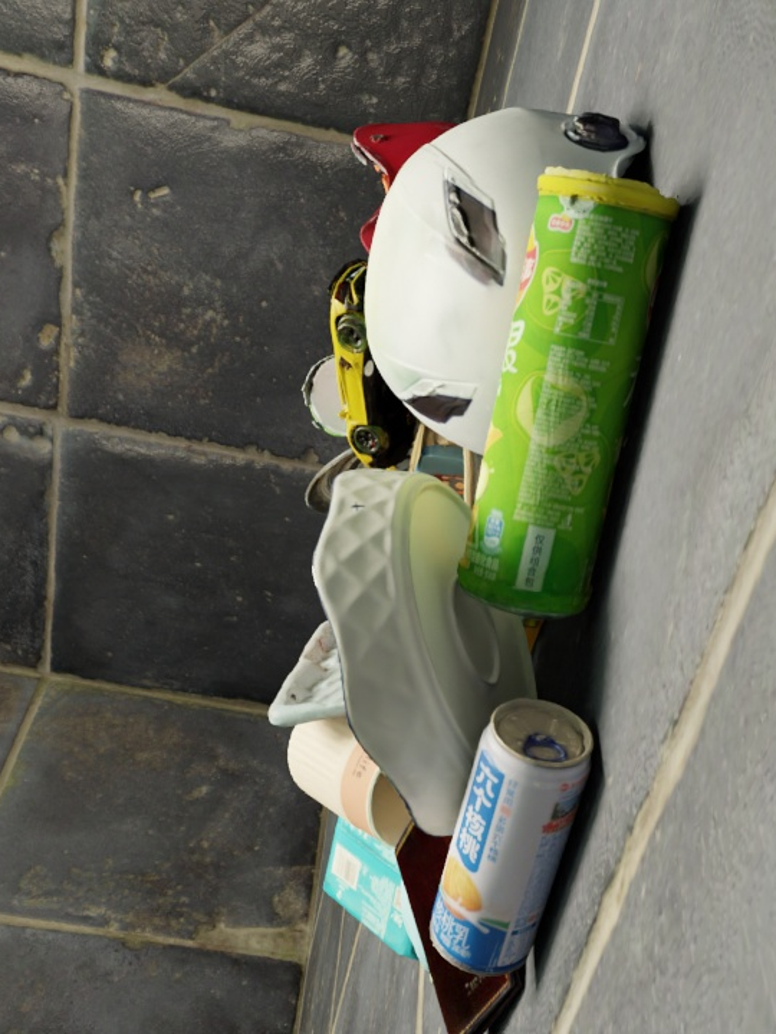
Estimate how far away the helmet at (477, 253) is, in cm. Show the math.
Edges: (593, 112), (426, 428)
Real size parallel to the image plane ≈ 22.3 cm
Size in the image = √((593 - 426)² + (428 - 112)²) = 357 px
Focal length ≈ 1320 px
Depth = focal length × real size / size in the image = 1320 × 22.3 / 357 = 82.5 cm
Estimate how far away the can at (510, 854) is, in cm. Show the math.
Edges: (553, 703), (465, 970)
Real size parallel to the image plane ≈ 13.6 cm
Size in the image = √((553 - 465)² + (970 - 703)²) = 281 px
Depth = focal length × real size / size in the image = 1320 × 13.6 / 281 = 63.9 cm
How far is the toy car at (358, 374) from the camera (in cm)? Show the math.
Edges: (335, 275), (395, 466)
Real size parallel to the image plane ≈ 14.1 cm
Size in the image = √((395 - 335)² + (466 - 275)²) = 200 px
Depth = focal length × real size / size in the image = 1320 × 14.1 / 200 = 93.1 cm
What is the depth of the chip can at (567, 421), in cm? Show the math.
Edges: (609, 175), (518, 615)
Real size parallel to the image plane ≈ 22.7 cm
Size in the image = √((609 - 518)² + (615 - 175)²) = 449 px
Depth = focal length × real size / size in the image = 1320 × 22.7 / 449 = 66.7 cm
